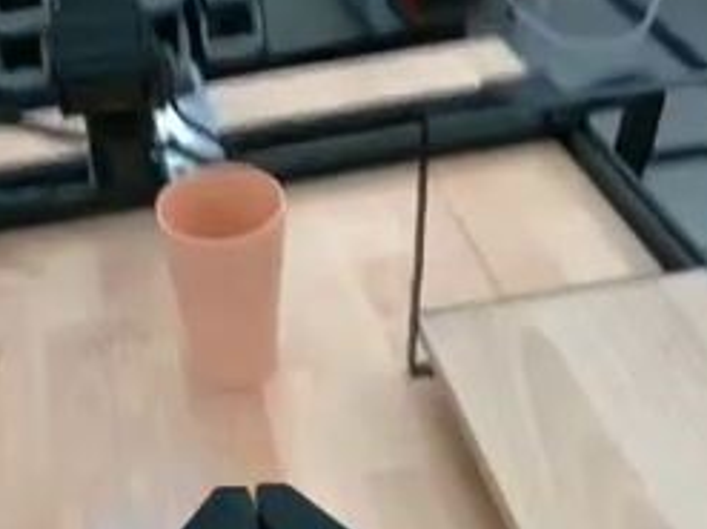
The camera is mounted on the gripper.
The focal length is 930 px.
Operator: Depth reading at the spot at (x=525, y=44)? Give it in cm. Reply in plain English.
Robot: The spot at (x=525, y=44) sits about 281 cm away.
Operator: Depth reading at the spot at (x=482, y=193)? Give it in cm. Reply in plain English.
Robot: The spot at (x=482, y=193) sits about 78 cm away.
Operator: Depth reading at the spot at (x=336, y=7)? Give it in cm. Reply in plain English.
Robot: The spot at (x=336, y=7) sits about 288 cm away.
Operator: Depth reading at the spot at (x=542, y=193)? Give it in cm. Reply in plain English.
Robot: The spot at (x=542, y=193) sits about 78 cm away.
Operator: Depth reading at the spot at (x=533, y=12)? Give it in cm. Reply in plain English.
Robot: The spot at (x=533, y=12) sits about 296 cm away.
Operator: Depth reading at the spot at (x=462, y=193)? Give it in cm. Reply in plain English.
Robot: The spot at (x=462, y=193) sits about 78 cm away.
